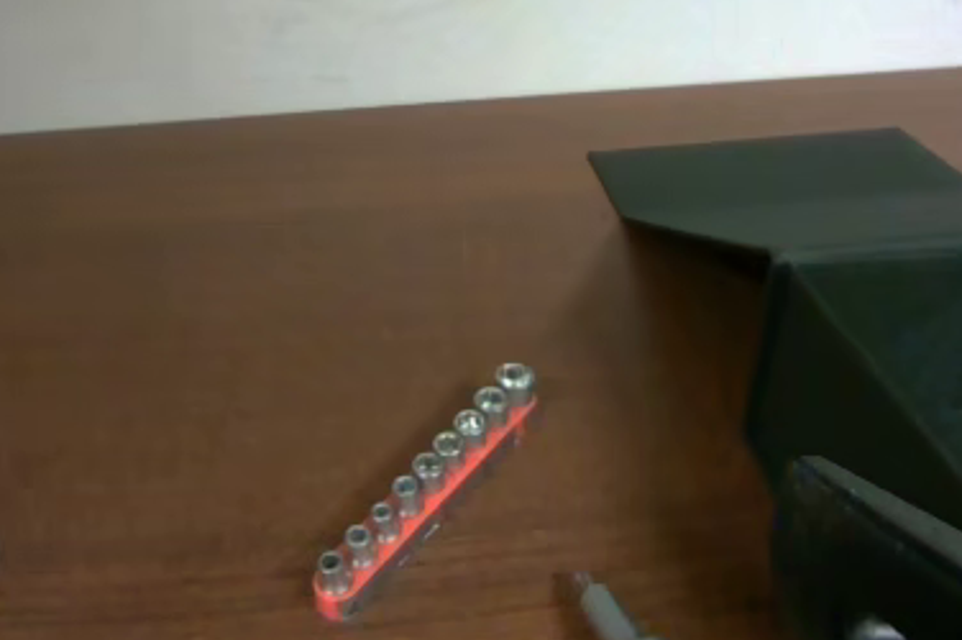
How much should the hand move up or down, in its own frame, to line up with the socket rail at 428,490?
14.5 centimetres down
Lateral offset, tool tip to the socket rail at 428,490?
1.6 centimetres right
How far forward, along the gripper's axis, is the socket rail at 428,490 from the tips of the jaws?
roughly 15.0 centimetres
